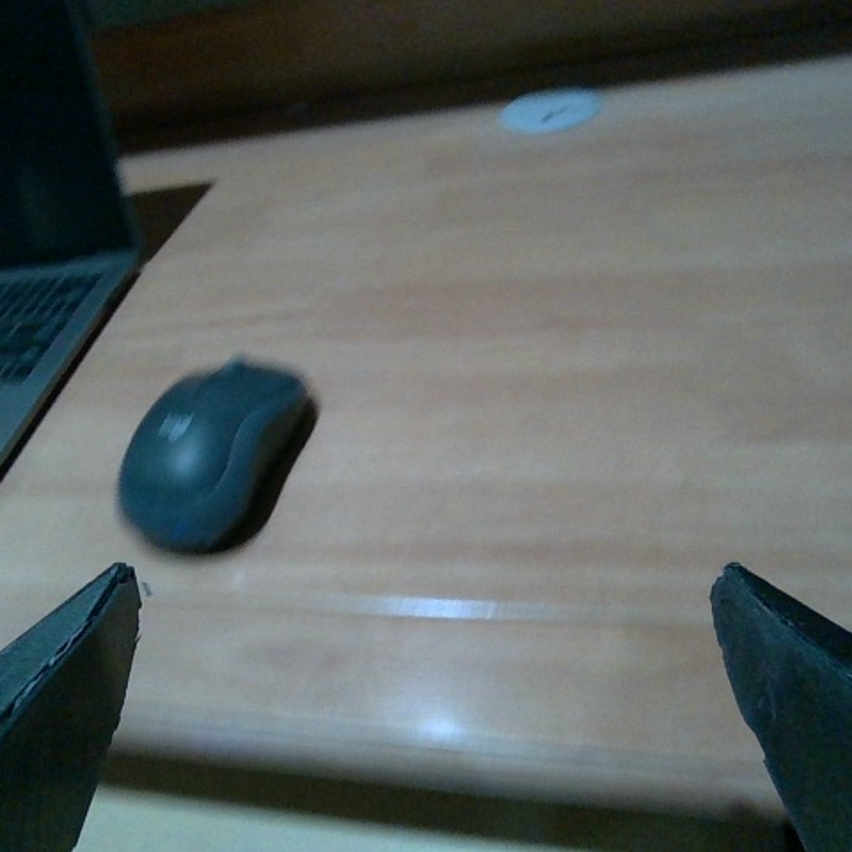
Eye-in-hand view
- the small dark grey rounded mouse forward offset from the gripper tips along the gripper's axis: 14.1 centimetres
- the small dark grey rounded mouse side relative to gripper (left/right): left
